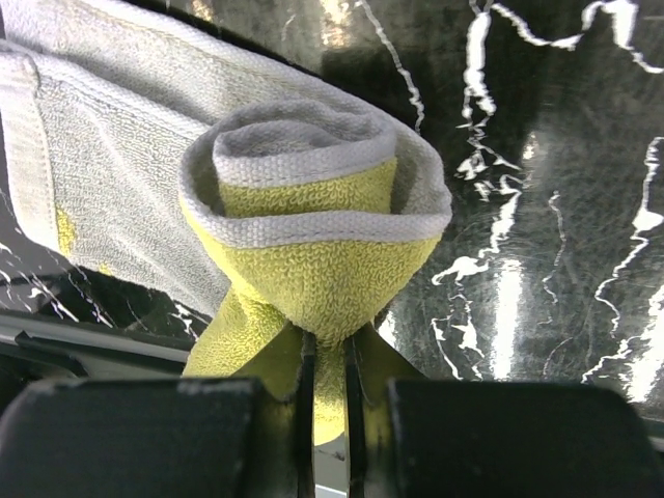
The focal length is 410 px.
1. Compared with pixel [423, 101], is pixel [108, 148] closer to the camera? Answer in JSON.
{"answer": false}
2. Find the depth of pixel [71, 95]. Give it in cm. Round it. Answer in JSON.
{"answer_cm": 15}
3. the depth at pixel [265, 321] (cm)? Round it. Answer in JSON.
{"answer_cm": 13}
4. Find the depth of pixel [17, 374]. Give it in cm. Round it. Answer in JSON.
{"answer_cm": 37}
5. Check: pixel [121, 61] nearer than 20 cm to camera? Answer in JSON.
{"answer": true}
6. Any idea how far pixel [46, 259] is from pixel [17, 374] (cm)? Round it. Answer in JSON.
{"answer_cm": 19}
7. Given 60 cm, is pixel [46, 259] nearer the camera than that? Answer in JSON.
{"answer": true}
